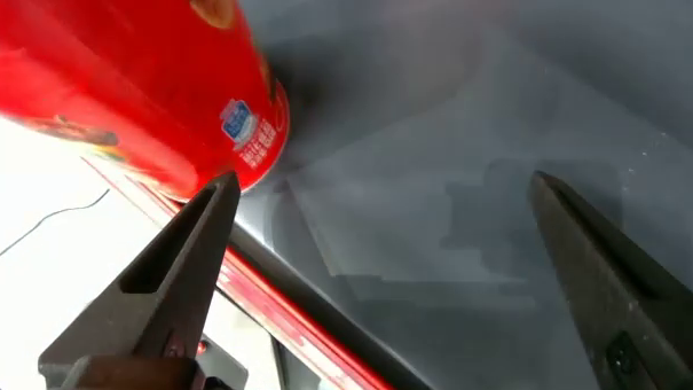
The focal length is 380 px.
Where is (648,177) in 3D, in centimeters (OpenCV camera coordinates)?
(11.3, -0.7, 13.8)

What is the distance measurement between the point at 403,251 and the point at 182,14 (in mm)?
98

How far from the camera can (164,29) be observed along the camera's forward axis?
0.080m

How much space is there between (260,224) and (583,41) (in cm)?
14.8

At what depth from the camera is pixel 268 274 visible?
14.2 cm

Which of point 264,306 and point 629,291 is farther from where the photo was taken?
point 264,306

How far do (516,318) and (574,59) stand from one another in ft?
0.344

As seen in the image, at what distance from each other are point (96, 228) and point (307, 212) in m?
1.223

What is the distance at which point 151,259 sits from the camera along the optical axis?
0.085 m

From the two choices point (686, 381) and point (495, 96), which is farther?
point (495, 96)

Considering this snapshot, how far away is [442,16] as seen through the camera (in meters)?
0.157

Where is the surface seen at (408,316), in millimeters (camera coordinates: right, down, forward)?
(22, 43, 131)

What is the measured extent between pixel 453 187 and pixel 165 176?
98 millimetres

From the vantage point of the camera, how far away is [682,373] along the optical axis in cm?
6.1

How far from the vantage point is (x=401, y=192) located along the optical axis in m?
0.141

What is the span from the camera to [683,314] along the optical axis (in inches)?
2.70

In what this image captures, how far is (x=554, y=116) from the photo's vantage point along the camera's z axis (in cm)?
14.5

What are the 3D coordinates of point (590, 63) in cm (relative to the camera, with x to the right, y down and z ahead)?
(9.8, -5.2, 14.9)

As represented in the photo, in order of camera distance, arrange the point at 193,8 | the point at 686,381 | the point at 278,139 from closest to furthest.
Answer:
1. the point at 686,381
2. the point at 193,8
3. the point at 278,139

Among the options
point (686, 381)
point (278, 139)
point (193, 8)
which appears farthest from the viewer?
point (278, 139)

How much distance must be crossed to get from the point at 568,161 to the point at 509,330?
6.7 centimetres

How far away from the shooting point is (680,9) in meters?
0.152
